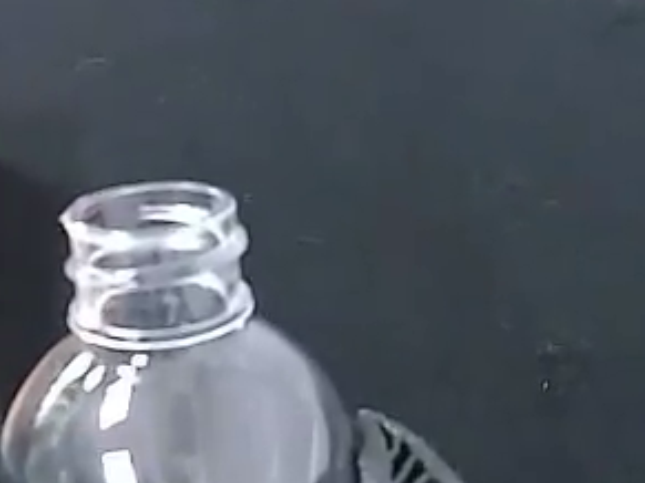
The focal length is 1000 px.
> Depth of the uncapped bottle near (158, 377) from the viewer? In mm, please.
106 millimetres
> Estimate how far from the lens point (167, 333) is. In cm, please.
10.7 centimetres
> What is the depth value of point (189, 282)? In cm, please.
10.7 centimetres
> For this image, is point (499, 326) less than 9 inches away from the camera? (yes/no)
no
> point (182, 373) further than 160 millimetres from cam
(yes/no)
no
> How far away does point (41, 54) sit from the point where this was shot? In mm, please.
353 millimetres
